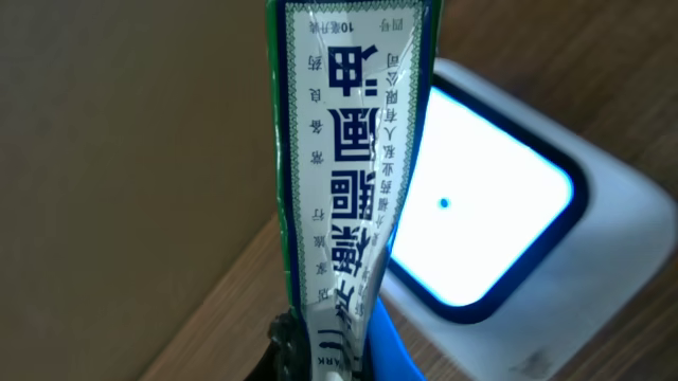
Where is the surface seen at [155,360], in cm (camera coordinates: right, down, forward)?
(-17.7, 16.3, 32.7)

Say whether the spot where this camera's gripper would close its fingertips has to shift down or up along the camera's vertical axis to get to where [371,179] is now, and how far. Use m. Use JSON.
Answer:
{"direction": "up", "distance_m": 0.036}

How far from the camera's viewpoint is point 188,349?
1.006ft

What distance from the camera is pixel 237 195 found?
0.270m

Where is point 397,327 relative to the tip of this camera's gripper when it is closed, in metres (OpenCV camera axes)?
(0.035, 0.047, 0.108)

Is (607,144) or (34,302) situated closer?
(607,144)

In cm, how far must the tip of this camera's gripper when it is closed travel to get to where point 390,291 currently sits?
4.7

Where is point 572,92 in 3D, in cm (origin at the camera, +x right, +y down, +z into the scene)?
(13.2, -5.6, 19.3)

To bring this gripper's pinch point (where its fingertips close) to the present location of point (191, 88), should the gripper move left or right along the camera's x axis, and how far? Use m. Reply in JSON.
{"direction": "left", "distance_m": 0.088}

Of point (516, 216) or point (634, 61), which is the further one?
point (634, 61)

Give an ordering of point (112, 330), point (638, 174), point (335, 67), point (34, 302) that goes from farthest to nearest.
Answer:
point (112, 330) > point (34, 302) > point (638, 174) > point (335, 67)

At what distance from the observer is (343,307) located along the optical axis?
6.5 centimetres

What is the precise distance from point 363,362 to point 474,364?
0.239ft

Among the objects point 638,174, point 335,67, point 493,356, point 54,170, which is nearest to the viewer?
point 335,67

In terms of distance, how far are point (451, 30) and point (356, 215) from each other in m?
0.247

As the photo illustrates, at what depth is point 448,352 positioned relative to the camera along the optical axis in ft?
0.414

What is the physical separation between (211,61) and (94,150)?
8.4 centimetres

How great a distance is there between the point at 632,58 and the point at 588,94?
0.027 meters

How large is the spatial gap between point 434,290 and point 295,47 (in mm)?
107

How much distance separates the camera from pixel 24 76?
0.525 feet

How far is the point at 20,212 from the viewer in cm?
19.3

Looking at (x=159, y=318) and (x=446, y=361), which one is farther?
(x=159, y=318)

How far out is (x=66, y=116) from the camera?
178mm

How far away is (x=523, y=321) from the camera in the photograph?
11.9 cm

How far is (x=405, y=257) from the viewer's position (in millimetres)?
137

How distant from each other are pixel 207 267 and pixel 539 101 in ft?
0.910

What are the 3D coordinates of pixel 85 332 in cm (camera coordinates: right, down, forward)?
(-19.9, 11.1, 26.5)
